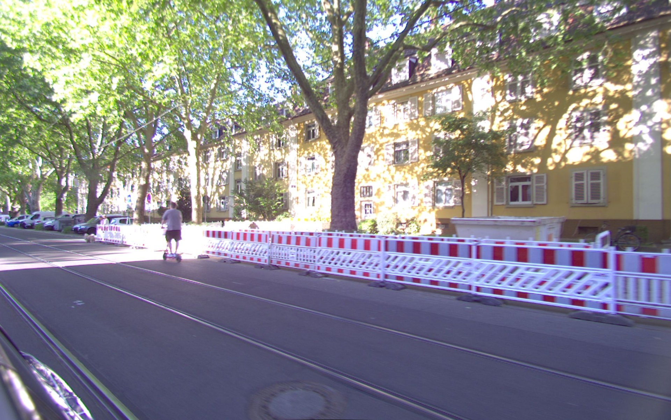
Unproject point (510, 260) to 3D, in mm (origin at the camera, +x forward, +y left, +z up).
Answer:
(6198, -3195, -891)

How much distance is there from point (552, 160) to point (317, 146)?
17.5m

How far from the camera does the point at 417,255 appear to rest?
742 cm

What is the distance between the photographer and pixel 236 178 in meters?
38.5

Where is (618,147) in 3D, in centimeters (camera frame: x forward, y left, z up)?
(1669, -1380, 287)

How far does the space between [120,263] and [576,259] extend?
1287 cm

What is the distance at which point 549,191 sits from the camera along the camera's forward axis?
18562mm

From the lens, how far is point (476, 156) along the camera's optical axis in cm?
1768

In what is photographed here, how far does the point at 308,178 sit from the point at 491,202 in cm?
1536

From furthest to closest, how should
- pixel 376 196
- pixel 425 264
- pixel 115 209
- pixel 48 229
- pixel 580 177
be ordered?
pixel 115 209 → pixel 48 229 → pixel 376 196 → pixel 580 177 → pixel 425 264

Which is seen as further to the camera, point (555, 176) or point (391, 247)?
point (555, 176)

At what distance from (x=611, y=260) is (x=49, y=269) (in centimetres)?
1366

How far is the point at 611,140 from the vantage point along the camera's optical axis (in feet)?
55.5

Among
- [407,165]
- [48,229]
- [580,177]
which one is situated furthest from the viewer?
[48,229]

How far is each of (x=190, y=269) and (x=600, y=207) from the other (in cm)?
1876

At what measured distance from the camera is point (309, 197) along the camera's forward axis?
3079 centimetres

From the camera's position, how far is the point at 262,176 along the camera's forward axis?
3574 cm

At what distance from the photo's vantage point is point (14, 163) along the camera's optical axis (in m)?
43.5

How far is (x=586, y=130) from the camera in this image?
17.5m

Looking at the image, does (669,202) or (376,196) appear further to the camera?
(376,196)

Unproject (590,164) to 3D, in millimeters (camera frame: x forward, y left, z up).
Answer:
(17399, -12982, 2136)

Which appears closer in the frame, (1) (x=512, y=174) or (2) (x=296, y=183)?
(1) (x=512, y=174)

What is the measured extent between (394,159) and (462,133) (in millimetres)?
7024
